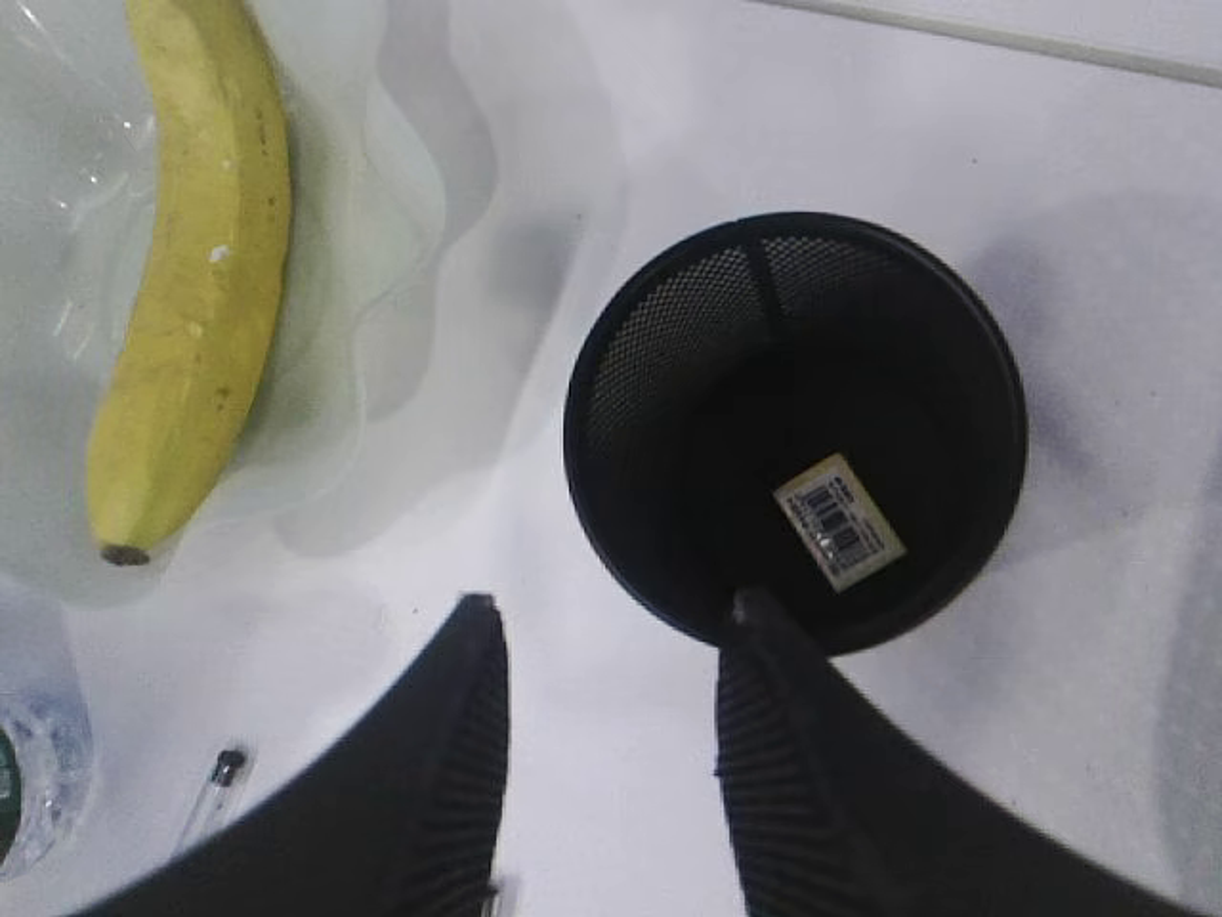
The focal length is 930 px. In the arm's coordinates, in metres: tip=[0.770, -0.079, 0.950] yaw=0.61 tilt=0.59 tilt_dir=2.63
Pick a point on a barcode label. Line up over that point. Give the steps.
Barcode label: at (839, 522)
Going straight down, the gripper lands at: (686, 587)
Offset right in the picture ≈ 0.025 m
Offset up in the picture ≈ 0.010 m
Picture right, in the arm's axes = (cos(yaw), sin(yaw)) = (cos(0.61), sin(0.61)) = (0.820, 0.573)
Picture up, in the arm's axes = (-sin(yaw), cos(yaw)) = (-0.573, 0.820)
Move = offset right × picture right + offset up × picture up = 0.025 × (0.820, 0.573) + 0.010 × (-0.573, 0.820) = (0.015, 0.023) m
Target = tip + move = (0.770, -0.079) + (0.015, 0.023) = (0.785, -0.056) m
Length of the move = √(0.015² + 0.023²) = 0.027 m
Lined up already (within 0.02 m)? 0.027 ≥ 0.02, so no
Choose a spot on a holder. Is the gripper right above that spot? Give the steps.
Holder: at (669, 344)
Going straight down, the gripper lands at: (686, 587)
Offset right in the picture ≈ -0.009 m
Offset up in the picture ≈ 0.052 m
Picture right, in the arm's axes = (cos(yaw), sin(yaw)) = (cos(0.61), sin(0.61)) = (0.820, 0.573)
Picture up, in the arm's axes = (-sin(yaw), cos(yaw)) = (-0.573, 0.820)
Move = offset right × picture right + offset up × picture up = -0.009 × (0.820, 0.573) + 0.052 × (-0.573, 0.820) = (-0.037, 0.037) m
Target = tip + move = (0.770, -0.079) + (-0.037, 0.037) = (0.733, -0.042) m
Length of the move = √((-0.037)² + 0.037²) = 0.052 m
Lined up (within 0.02 m)? 0.052 ≥ 0.02, so no
